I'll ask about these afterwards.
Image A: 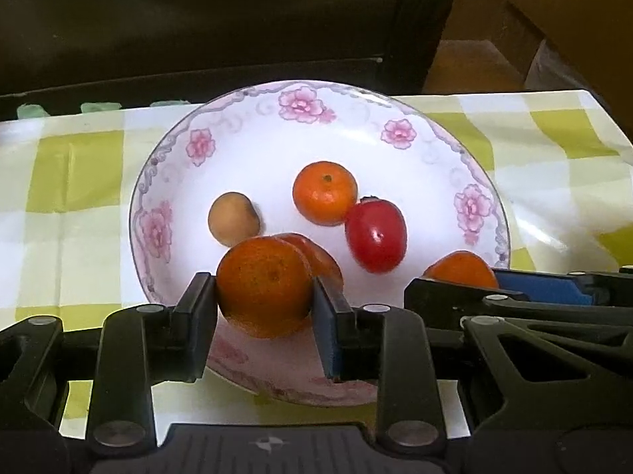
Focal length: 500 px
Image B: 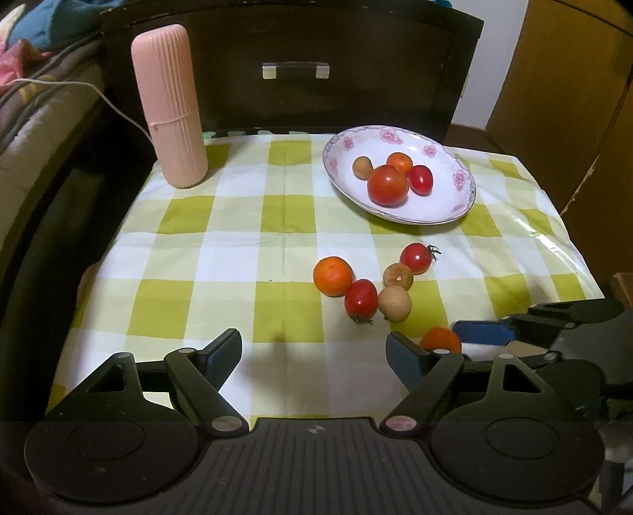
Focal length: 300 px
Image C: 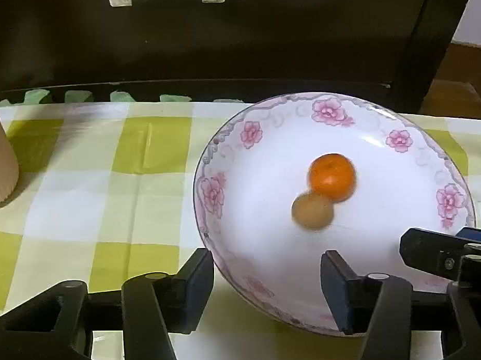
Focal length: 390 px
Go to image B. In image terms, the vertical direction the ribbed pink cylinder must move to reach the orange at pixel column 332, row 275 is down.
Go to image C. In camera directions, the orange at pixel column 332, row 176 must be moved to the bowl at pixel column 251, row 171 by 2 inches left, 0 inches up and 1 inch forward.
